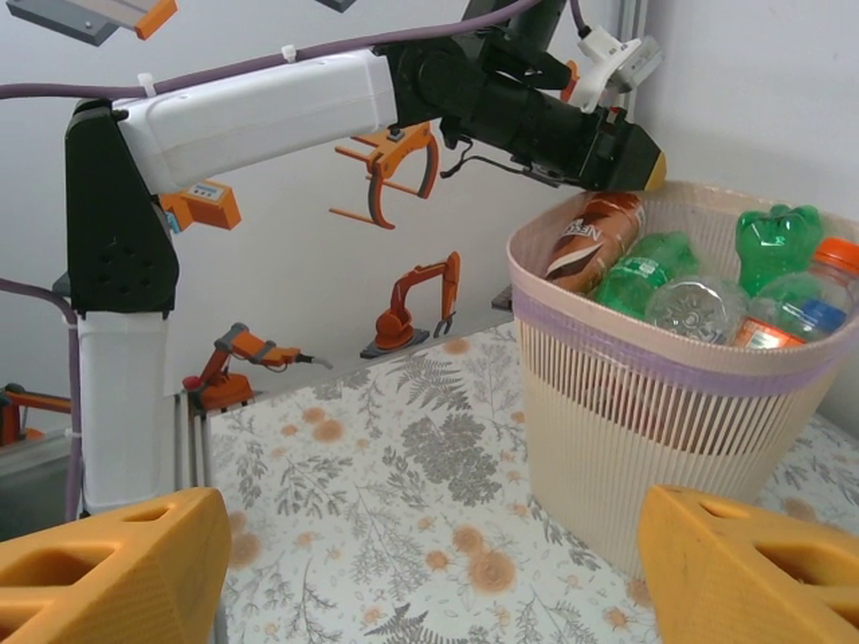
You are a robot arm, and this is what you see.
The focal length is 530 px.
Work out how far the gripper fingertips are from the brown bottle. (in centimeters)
41.5 cm.

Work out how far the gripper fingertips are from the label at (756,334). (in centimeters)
35.4 cm.

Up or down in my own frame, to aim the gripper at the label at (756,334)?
Down.

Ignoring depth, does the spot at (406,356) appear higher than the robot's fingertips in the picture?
Yes.

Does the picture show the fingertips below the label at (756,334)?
Yes.

